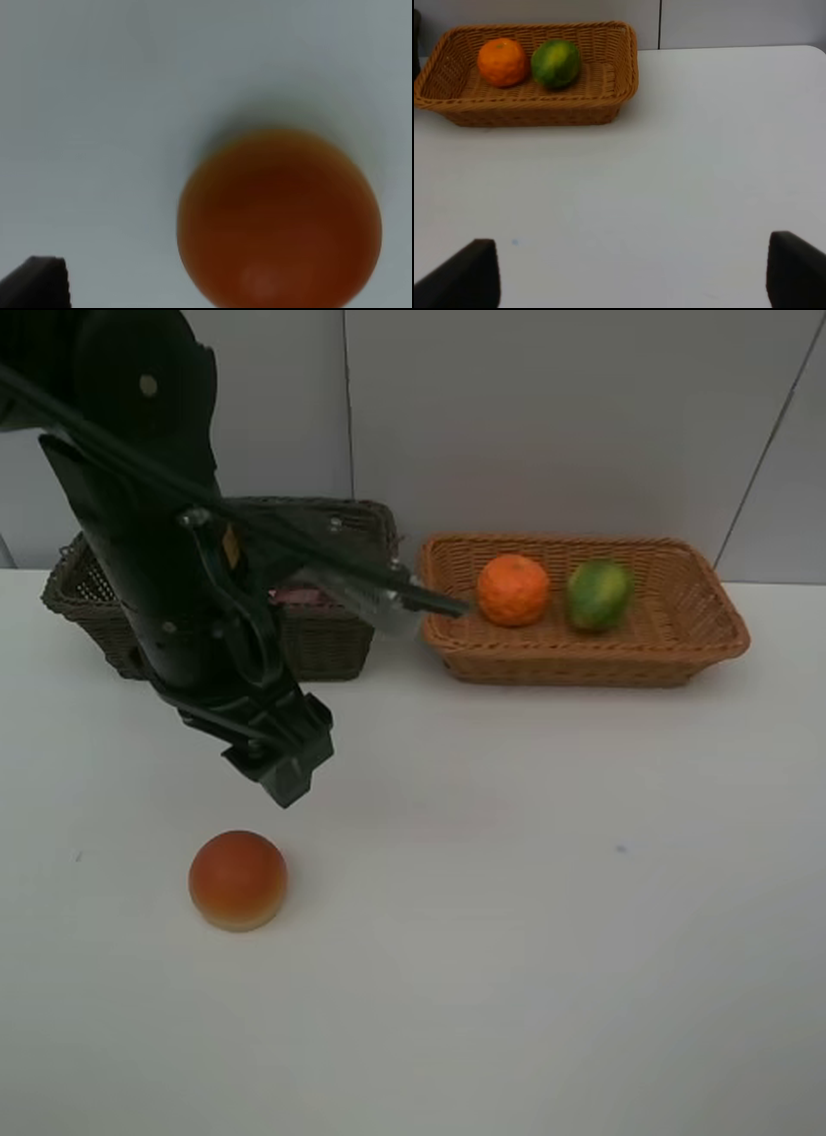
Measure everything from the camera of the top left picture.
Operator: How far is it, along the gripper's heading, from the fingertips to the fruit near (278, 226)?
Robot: 7.3 cm
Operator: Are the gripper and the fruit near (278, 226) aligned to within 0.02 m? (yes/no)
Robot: no
